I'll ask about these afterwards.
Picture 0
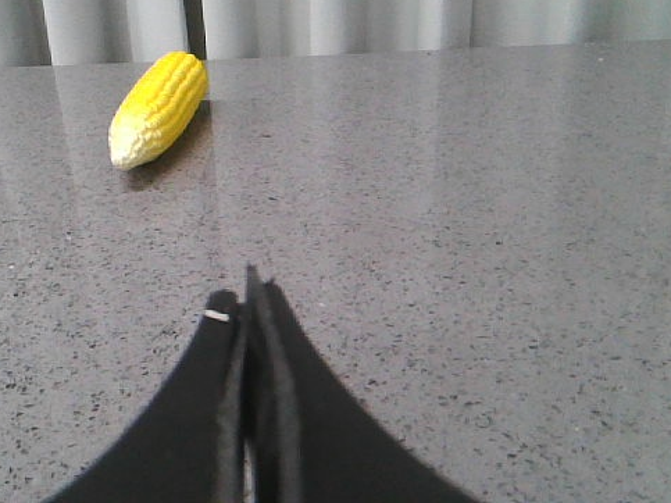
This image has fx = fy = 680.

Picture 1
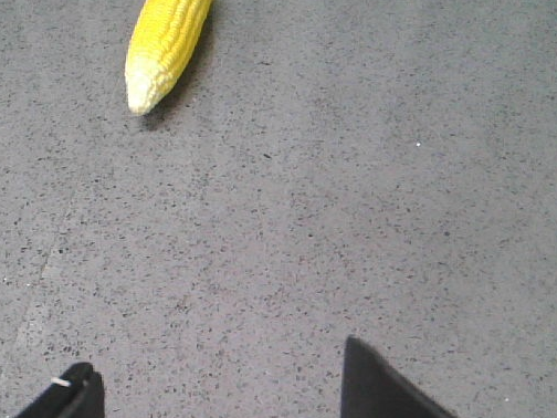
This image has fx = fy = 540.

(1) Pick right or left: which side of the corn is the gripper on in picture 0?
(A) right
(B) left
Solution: A
